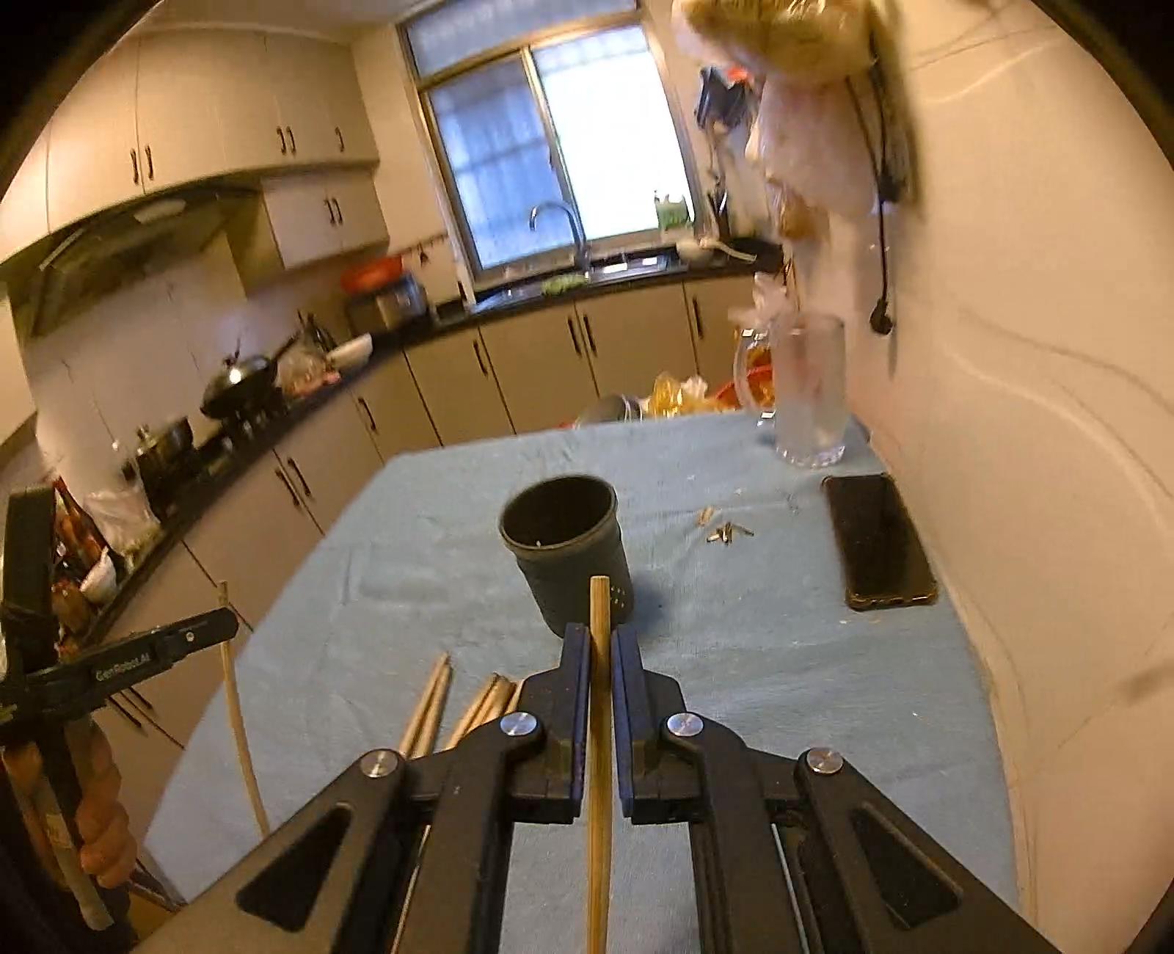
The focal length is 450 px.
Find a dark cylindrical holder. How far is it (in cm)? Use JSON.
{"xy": [560, 528], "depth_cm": 34.0}
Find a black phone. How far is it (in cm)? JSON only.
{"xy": [886, 568], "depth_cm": 30.1}
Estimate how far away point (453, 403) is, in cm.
170.7
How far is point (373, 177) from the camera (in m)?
1.558
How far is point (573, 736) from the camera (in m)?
0.072
